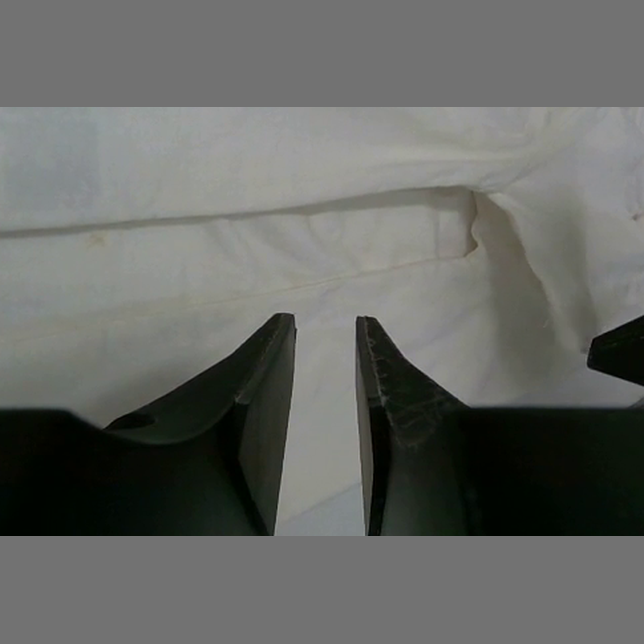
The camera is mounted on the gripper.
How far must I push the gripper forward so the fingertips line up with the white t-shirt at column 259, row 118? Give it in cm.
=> 11.0
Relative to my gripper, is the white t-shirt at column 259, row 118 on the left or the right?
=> left
